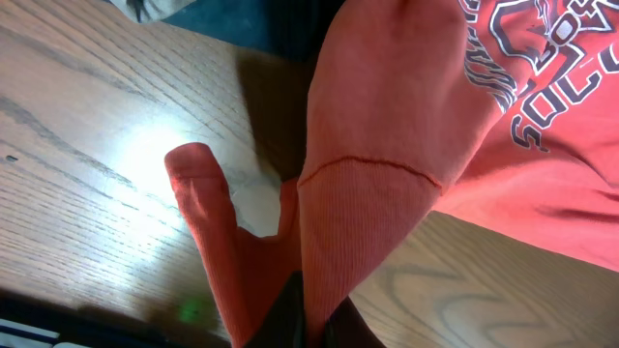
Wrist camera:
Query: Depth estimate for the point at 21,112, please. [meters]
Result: 0.209 meters
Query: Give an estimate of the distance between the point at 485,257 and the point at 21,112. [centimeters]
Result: 44.6 centimeters
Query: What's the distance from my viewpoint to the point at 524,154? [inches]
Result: 11.9 inches
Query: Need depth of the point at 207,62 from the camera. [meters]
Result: 0.223 meters
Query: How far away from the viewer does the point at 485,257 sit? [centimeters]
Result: 36.2 centimeters
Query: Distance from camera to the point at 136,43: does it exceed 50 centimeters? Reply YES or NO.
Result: NO
